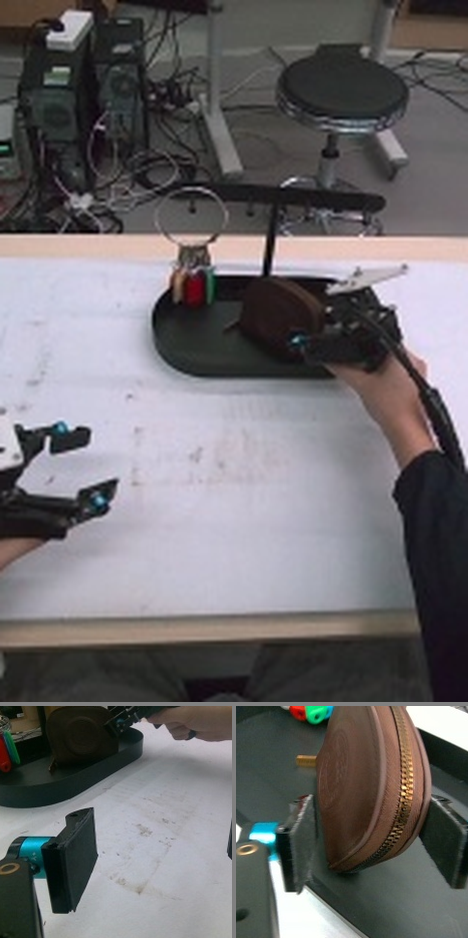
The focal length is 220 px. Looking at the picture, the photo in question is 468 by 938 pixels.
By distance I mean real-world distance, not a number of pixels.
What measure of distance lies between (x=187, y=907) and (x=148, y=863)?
52mm

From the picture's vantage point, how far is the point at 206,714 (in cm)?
30.5

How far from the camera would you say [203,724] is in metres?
0.316

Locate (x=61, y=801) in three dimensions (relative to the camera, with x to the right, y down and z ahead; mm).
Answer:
(-67, -25, 284)

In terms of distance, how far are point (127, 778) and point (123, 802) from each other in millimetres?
70

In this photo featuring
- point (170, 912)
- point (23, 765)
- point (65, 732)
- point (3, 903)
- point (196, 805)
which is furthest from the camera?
point (23, 765)

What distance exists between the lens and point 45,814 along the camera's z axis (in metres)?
0.263

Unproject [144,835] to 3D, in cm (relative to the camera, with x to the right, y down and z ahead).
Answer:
(3.1, 1.5, 22.7)

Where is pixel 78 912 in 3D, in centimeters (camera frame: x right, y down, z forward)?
(-2.6, 6.6, 16.3)

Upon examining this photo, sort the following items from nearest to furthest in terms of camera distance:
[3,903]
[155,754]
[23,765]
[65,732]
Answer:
[3,903]
[65,732]
[23,765]
[155,754]

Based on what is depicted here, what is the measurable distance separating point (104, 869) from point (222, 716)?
0.278 metres

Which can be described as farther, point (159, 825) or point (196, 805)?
point (196, 805)

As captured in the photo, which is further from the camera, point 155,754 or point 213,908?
point 155,754

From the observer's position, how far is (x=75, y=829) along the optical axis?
0.296 feet

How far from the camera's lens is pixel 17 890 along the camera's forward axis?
62 mm

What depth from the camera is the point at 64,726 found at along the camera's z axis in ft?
1.063

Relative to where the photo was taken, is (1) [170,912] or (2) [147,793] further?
(2) [147,793]

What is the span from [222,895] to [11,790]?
242 millimetres

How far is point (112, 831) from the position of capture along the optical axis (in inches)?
9.29

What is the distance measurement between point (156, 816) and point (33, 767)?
22.1 centimetres

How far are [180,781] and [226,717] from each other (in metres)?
0.114

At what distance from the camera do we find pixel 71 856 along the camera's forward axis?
0.271 feet

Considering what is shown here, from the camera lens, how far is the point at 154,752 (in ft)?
1.390
